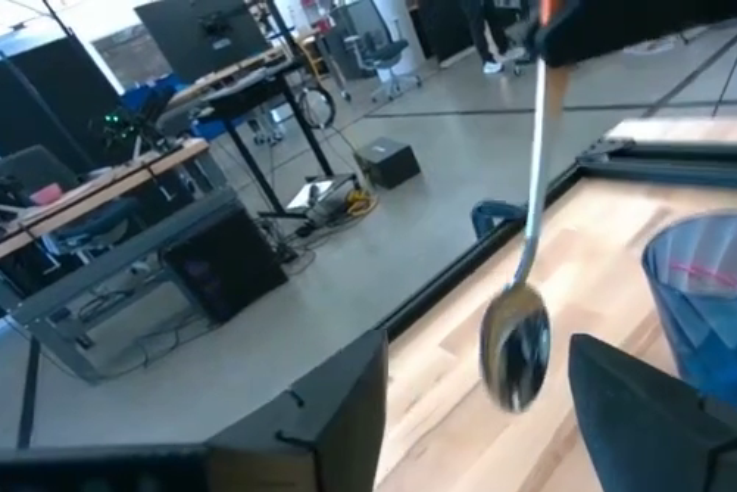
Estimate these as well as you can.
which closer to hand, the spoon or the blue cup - the spoon
